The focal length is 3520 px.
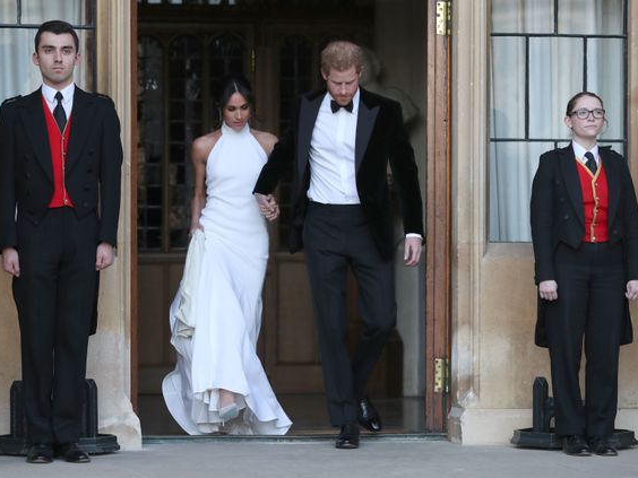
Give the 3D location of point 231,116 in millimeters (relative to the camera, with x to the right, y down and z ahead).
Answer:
(-498, -693, 19999)

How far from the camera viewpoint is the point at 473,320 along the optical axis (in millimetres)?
18721

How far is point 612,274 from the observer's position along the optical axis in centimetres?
1775

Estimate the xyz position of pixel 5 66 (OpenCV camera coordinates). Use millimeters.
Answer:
(-1654, -912, 18557)

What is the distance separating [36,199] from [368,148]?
7.08 ft

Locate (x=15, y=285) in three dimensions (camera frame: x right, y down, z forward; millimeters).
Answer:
(-1465, 224, 16995)

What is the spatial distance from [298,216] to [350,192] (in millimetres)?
387

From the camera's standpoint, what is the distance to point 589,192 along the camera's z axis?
17708 mm

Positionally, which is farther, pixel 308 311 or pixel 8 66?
pixel 308 311

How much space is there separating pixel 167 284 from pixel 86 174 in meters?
8.41

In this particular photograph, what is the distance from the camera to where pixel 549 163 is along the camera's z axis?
1783cm

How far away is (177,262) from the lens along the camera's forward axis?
995 inches

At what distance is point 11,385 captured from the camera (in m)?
17.7

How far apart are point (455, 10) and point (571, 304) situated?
2.05 meters

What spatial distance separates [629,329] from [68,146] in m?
3.12

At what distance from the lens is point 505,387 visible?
18.7 meters

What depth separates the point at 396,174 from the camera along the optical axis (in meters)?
18.4

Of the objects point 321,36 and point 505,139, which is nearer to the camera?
point 505,139

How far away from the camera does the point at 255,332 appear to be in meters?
20.2

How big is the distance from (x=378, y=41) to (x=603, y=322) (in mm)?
7224

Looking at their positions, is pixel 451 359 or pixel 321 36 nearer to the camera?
pixel 451 359
